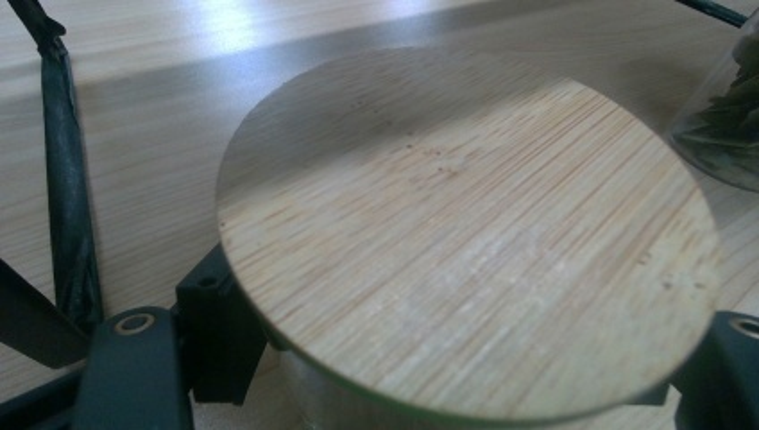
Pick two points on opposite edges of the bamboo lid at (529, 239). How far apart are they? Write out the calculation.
Real size ≈ 5.6 cm
Opposite edges: (219, 228), (716, 247)
Size in pixels = √((716 - 219)² + (247 - 228)²) = 497 px
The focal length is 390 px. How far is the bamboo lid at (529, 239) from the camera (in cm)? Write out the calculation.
Depth = focal length × real size / size in pixels = 390 × 5.6 / 497 = 4.4 cm
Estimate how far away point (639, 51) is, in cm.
26.4
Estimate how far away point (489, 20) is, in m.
0.279
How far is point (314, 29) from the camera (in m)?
0.255
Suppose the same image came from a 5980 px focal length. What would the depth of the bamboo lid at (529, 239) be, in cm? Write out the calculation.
Depth = focal length × real size / size in pixels = 5980 × 5.6 / 497 = 67.4 cm
